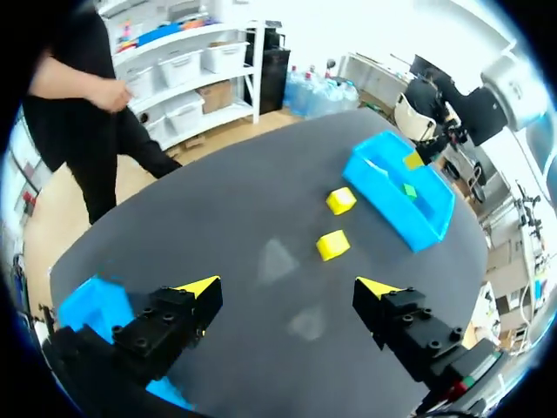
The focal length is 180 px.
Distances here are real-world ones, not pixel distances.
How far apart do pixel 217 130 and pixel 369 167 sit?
1508mm

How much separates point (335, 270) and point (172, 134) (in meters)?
1.469

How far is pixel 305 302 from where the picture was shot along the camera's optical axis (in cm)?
23.0

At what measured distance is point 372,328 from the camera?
0.075 metres

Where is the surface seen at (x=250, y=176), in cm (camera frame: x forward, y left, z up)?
(32.2, 6.6, 6.6)

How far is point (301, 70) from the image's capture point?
1.658m

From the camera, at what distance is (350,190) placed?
338 mm

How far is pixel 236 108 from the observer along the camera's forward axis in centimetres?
137.7

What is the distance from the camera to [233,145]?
357 millimetres

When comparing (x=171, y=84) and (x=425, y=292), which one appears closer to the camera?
(x=425, y=292)

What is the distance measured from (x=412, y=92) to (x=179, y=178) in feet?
5.889

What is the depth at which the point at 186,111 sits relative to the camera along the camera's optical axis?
3.376 ft

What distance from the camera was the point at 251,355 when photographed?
0.183 m

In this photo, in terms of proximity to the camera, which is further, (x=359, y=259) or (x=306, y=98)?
(x=306, y=98)

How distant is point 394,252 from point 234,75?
1421mm

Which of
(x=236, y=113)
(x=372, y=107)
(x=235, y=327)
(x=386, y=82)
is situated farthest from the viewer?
(x=386, y=82)

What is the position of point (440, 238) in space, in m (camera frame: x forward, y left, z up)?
(0.223, -0.256, -0.042)

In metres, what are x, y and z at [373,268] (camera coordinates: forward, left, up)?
(0.265, -0.141, -0.091)

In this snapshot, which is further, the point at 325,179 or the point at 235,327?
the point at 325,179

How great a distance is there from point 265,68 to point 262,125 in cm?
54.0

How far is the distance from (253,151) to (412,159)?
11.38 inches

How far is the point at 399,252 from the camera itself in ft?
0.931

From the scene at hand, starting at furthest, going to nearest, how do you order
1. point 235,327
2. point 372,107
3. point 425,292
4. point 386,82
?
1. point 386,82
2. point 372,107
3. point 425,292
4. point 235,327
